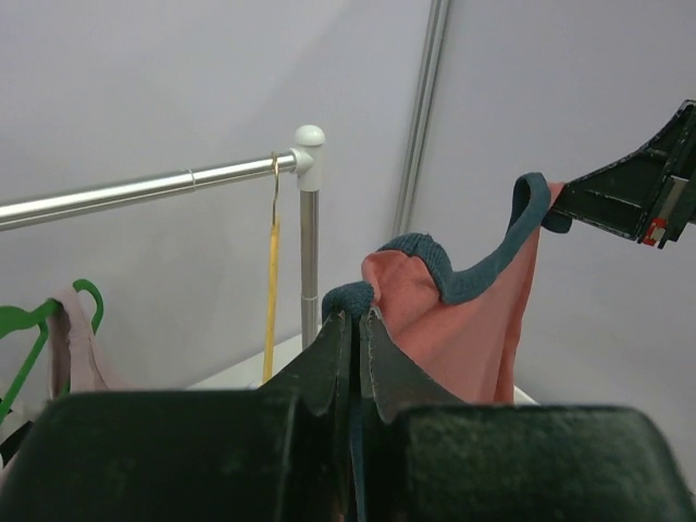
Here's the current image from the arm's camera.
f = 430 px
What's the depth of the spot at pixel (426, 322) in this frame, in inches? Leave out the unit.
7.0

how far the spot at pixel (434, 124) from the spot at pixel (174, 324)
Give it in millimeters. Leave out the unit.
679

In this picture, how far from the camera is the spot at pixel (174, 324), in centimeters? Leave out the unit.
77.6

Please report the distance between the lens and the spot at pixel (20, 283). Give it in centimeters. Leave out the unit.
57.1

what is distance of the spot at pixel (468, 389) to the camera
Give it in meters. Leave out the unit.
0.232

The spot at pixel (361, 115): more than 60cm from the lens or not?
yes

